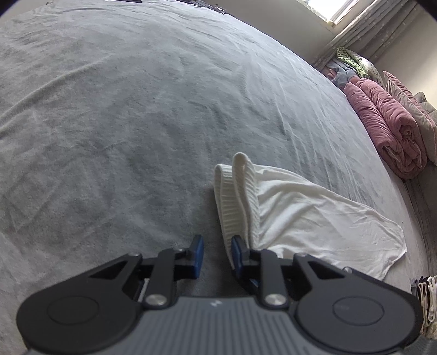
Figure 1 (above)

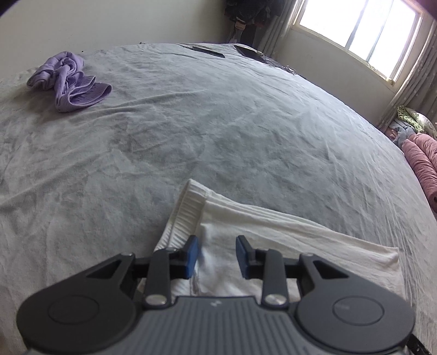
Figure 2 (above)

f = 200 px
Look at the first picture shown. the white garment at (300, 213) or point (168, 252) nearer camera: point (168, 252)
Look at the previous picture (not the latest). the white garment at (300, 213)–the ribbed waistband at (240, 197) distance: 0.107 meters
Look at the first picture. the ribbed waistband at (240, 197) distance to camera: 0.165 meters
